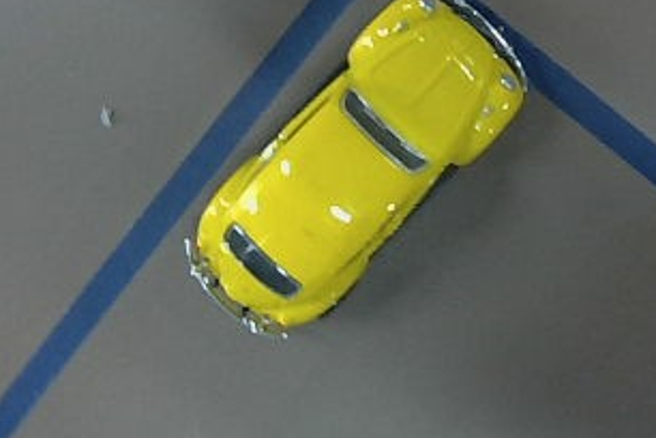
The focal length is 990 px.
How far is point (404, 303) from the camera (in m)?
0.307
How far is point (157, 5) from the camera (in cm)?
30.2
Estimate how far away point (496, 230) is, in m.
0.304
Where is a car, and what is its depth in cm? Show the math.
Location: (429, 91)
Endpoints: (299, 112), (409, 214)
Span in pixels = sqrt((409 - 299)^2 + (214 - 112)^2) = 150 px
True span: about 4.1 cm
Depth = focal length * true span / span in pixels = 990 * 4.1 / 150 = 27.1 cm
